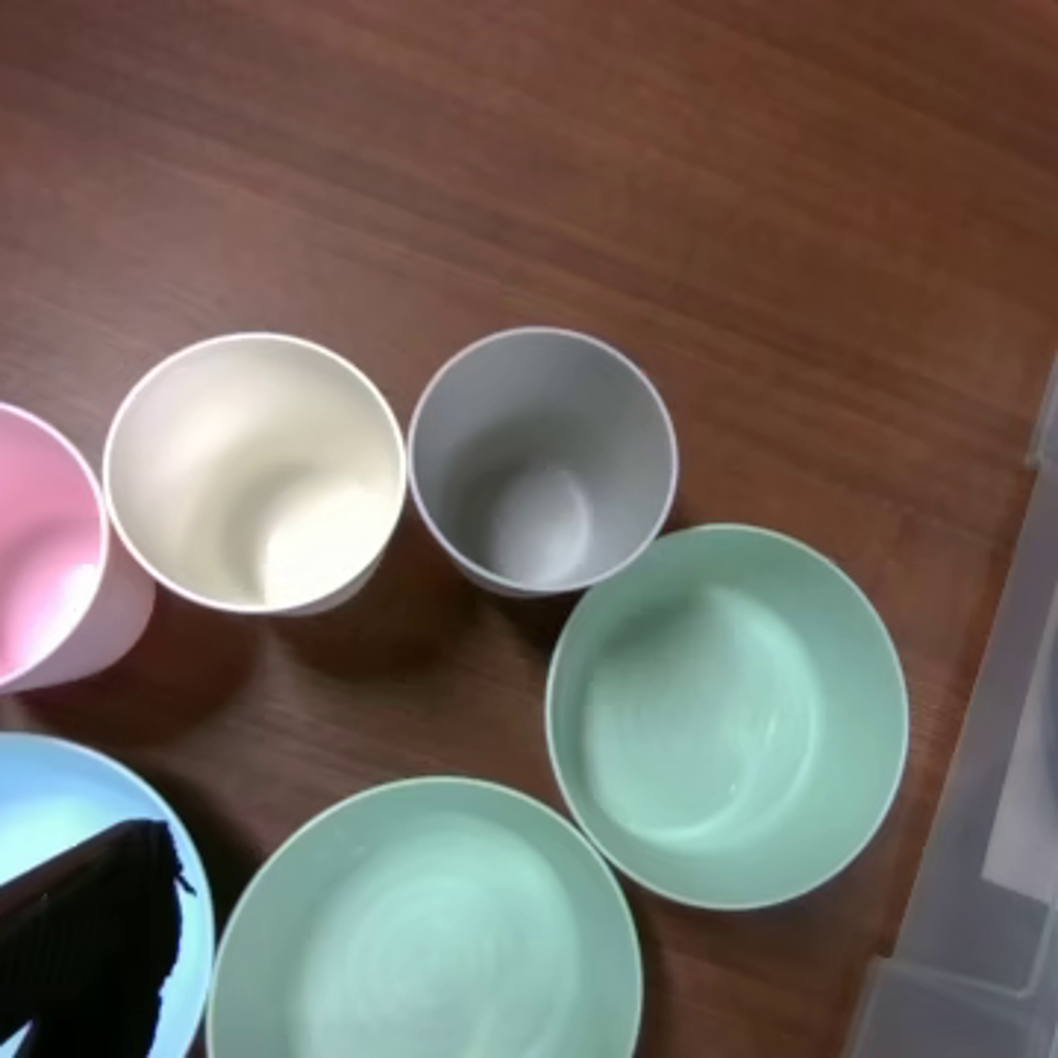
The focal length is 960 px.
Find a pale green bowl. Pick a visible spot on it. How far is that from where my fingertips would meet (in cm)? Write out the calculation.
Where the fingertips would meet: at (630, 870), depth ≈ 9.5 cm
Pale green bowl: at (427, 941), depth ≈ 30.9 cm
Ahead = object depth - fingertip depth = 30.9 - 9.5 = 21.4 cm
Right of the fingertips ≈ -6.8 cm
Down from the fingertips ≈ 10.0 cm
Straight-line distance = √(ahead² + right² + down²) = √(21.4² + (-6.8)² + 10.0²) = 24.6 cm
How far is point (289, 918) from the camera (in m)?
0.289
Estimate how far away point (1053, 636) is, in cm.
33.3
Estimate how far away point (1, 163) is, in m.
0.343
